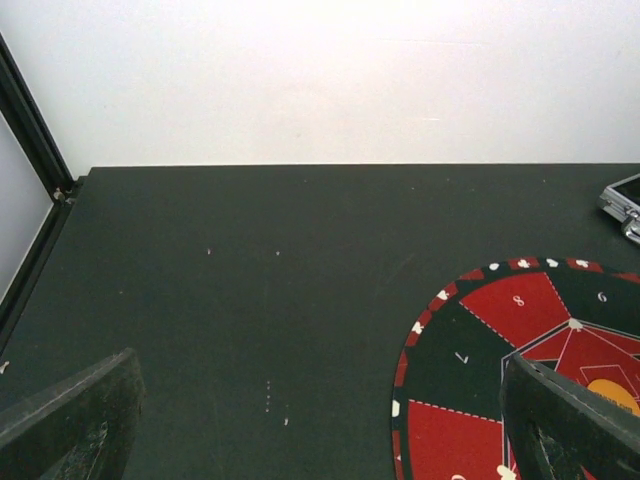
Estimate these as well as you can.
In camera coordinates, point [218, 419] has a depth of 351 millimeters.
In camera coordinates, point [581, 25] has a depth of 511 millimeters.
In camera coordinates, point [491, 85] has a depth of 559 millimeters.
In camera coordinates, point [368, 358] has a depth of 400 millimeters.
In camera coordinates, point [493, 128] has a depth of 611 millimeters.
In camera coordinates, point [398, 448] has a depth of 342 millimeters.
